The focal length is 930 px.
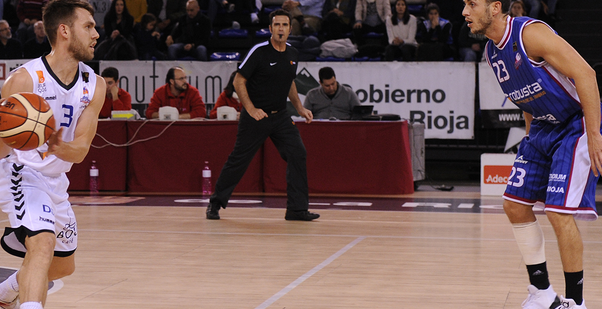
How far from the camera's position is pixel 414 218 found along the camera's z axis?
34.5 ft

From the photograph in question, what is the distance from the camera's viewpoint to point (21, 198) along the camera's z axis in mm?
4500

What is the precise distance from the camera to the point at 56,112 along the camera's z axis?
459cm

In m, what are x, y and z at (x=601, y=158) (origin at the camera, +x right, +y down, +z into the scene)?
(1.51, 0.02, 4.75)

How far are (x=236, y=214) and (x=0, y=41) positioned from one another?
26.5 feet

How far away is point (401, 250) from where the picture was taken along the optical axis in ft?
26.7

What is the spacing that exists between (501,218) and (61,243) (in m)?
6.81

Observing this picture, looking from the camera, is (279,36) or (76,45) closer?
(76,45)

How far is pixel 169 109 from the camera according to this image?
511 inches

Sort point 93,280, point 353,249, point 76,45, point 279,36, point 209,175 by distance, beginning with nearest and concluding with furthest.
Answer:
point 76,45, point 93,280, point 353,249, point 279,36, point 209,175

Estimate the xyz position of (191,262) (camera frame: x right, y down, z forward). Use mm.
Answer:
(-866, 854, 7318)

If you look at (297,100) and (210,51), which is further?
(210,51)

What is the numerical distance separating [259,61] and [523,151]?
16.1ft

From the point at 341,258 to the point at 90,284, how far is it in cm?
215

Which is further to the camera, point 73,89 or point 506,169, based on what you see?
point 506,169

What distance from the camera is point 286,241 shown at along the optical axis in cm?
855

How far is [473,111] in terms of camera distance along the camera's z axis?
50.2 feet

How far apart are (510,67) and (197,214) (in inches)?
242

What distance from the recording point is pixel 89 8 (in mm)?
4681

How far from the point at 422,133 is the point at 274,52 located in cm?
479

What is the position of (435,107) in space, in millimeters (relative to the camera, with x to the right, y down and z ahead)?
(2202, -765, 15376)

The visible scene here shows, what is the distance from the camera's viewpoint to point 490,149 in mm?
15557

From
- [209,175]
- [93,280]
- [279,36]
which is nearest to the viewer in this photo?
[93,280]
